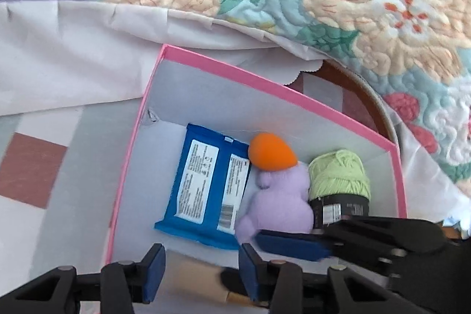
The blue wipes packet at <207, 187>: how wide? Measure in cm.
Approximately 6.9 centimetres.
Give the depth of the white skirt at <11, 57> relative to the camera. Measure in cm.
Approximately 19.1 centimetres.
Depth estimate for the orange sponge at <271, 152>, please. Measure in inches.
Approximately 10.9 inches.
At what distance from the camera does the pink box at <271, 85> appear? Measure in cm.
Approximately 22.7 centimetres.
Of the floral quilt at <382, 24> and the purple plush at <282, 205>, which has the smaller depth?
The floral quilt.
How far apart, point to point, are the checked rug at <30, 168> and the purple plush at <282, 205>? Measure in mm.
Approximately 259 millimetres.
